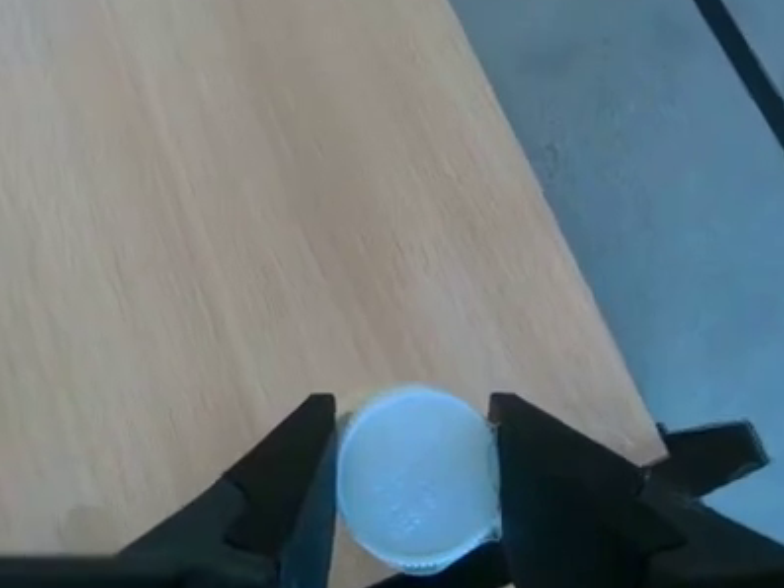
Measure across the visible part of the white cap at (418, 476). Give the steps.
True span: about 2.7 cm
Endpoints: (418, 385), (418, 573)
Span in pixels = 573 - 385 = 188 px
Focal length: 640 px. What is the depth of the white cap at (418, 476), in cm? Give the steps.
Distance = focal length * true span / span in pixels = 640 * 2.7 / 188 = 9.2 cm
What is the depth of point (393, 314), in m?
0.18
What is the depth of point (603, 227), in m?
1.28
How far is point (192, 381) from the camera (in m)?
0.17
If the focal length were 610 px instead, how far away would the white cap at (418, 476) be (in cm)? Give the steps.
Distance = focal length * true span / span in pixels = 610 * 2.7 / 188 = 8.8 cm
